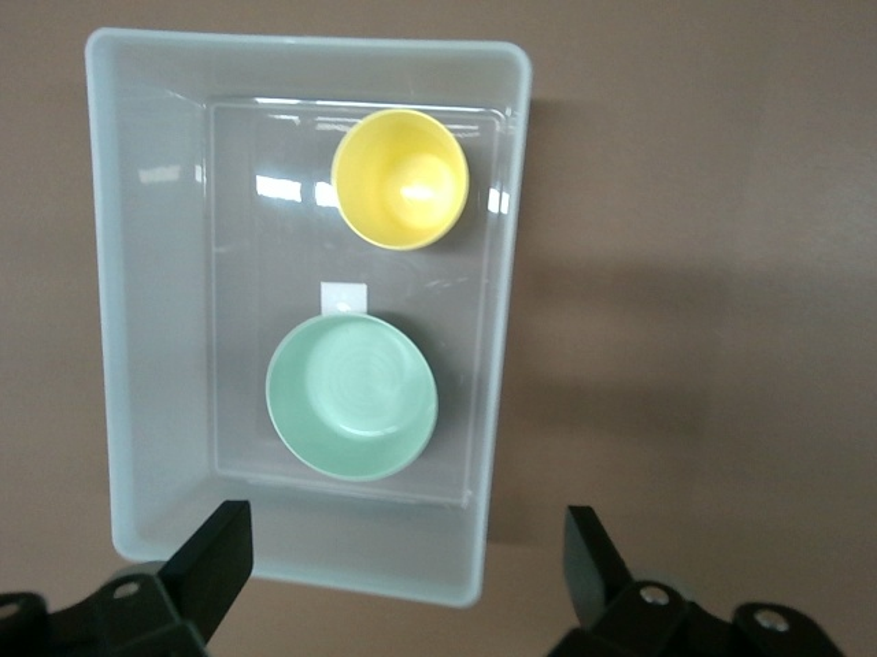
Does the end effector have to travel left to line up with the mint-green bowl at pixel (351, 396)?
Answer: Yes
Does the end effector have to travel left to line up with the yellow cup?
Answer: Yes
Question for the scene: gripper goes 0.1 metres ahead in its facing direction — is the yellow cup still beyond it?
Answer: Yes
Quick one: depth of the mint-green bowl, in m? Digits only.
Answer: 0.415
